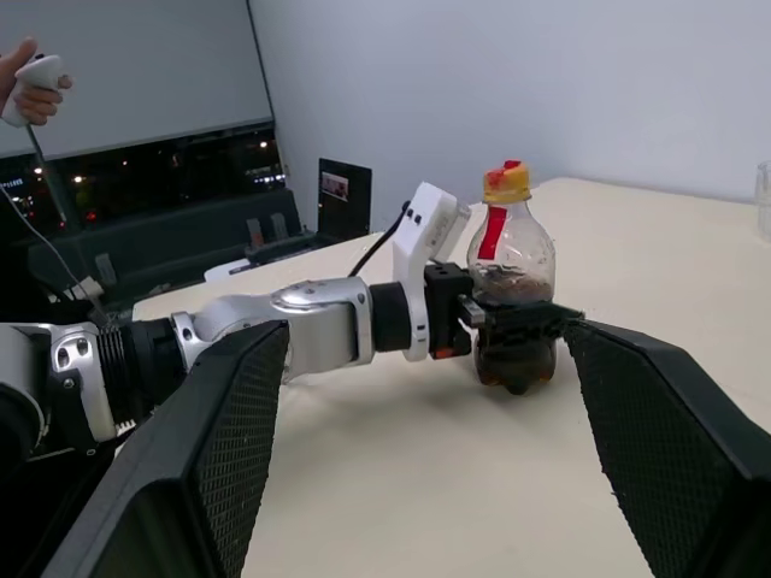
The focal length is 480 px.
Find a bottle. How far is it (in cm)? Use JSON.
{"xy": [512, 258], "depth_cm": 30.9}
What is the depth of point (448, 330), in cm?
32.5
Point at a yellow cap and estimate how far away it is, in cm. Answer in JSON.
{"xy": [507, 186], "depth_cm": 30.1}
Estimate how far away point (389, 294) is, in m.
0.31
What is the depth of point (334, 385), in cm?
38.2
